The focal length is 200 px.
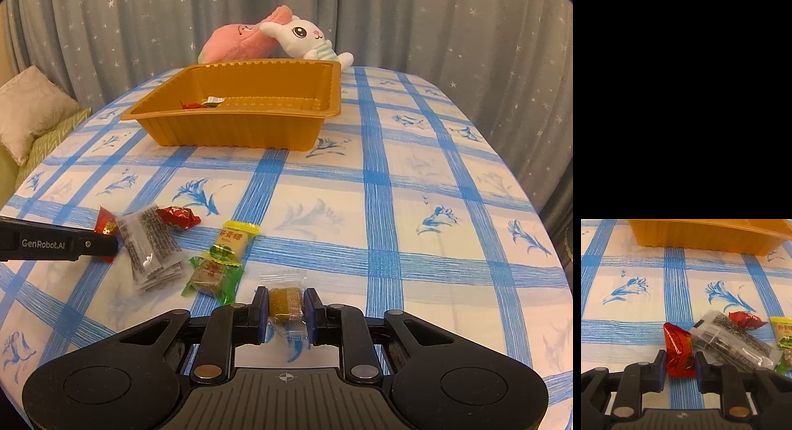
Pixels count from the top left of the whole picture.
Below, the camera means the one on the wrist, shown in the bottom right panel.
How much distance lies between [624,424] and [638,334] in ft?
0.443

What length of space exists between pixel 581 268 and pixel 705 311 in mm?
164

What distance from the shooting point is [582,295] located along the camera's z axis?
0.655 feet

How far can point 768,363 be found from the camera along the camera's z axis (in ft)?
0.540

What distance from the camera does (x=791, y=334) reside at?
0.651 feet

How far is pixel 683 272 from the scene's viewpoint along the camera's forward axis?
0.245 meters

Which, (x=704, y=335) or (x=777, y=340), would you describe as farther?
(x=777, y=340)

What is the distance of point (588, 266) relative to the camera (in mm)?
226

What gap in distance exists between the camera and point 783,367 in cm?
18.2

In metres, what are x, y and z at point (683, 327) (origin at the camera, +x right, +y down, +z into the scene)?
(-0.004, 0.003, 0.198)

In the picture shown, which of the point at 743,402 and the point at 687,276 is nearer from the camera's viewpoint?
the point at 743,402

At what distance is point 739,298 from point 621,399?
19.6 cm

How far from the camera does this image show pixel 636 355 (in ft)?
0.568

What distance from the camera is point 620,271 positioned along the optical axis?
0.229 metres

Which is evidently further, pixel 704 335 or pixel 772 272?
pixel 772 272

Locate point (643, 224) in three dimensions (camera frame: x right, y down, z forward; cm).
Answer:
(-5.4, -12.3, 21.9)

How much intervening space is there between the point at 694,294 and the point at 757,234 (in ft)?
0.418
